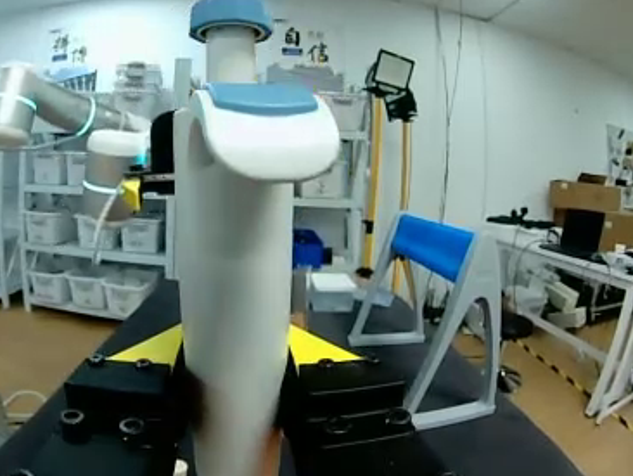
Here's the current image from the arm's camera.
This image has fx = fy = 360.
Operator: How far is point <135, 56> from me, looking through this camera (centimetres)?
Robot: Approx. 234.8cm
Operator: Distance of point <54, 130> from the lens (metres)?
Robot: Approx. 1.886m
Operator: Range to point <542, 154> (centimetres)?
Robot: Approx. 301.4cm
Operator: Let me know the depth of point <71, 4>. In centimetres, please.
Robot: Approx. 215.5cm
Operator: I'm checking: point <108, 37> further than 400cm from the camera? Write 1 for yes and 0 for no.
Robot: 0
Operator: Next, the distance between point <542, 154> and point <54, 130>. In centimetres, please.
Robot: Approx. 412.5cm
